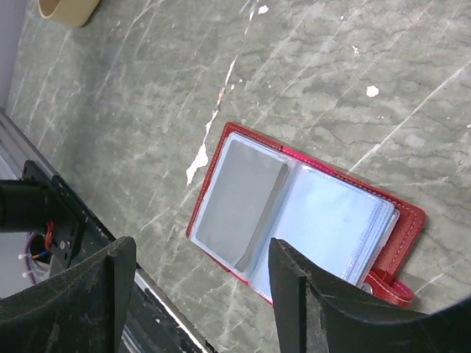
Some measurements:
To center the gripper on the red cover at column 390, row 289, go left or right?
Right.

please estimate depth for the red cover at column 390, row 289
Looks like 190 mm.

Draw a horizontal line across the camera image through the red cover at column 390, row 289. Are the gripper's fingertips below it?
No.

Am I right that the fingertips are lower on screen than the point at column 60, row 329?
No.

